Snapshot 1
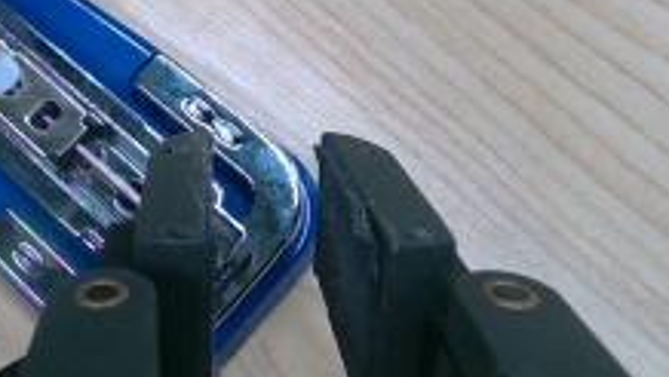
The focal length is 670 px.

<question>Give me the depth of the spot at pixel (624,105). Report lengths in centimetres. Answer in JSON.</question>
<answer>{"value_cm": 16}</answer>
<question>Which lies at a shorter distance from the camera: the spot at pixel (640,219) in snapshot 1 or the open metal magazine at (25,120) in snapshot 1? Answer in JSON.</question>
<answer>{"value": "open metal magazine at (25,120) in snapshot 1"}</answer>
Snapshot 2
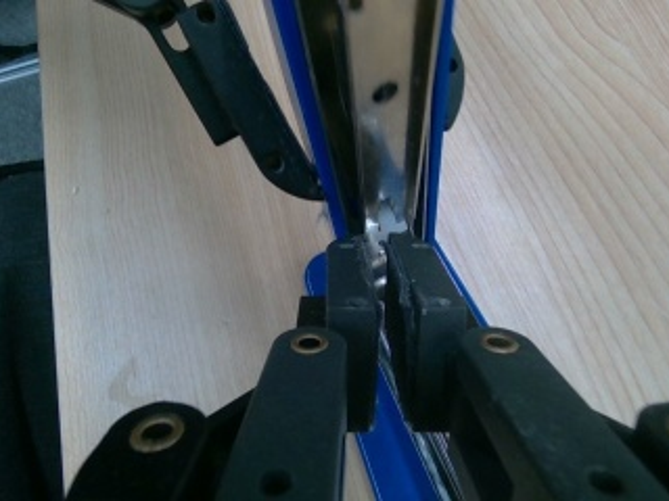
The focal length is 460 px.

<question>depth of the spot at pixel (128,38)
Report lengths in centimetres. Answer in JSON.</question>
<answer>{"value_cm": 23}</answer>
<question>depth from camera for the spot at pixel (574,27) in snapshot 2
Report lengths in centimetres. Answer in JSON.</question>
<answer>{"value_cm": 20}</answer>
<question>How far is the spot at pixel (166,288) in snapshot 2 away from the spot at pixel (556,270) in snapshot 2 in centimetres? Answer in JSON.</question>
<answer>{"value_cm": 15}</answer>
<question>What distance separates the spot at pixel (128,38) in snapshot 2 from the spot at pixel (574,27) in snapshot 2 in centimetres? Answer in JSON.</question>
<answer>{"value_cm": 21}</answer>
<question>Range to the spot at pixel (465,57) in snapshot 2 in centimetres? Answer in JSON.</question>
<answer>{"value_cm": 20}</answer>
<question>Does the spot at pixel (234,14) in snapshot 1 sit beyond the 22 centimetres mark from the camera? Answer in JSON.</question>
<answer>{"value": false}</answer>
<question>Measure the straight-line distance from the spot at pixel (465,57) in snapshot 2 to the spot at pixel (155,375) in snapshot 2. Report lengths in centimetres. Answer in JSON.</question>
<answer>{"value_cm": 18}</answer>
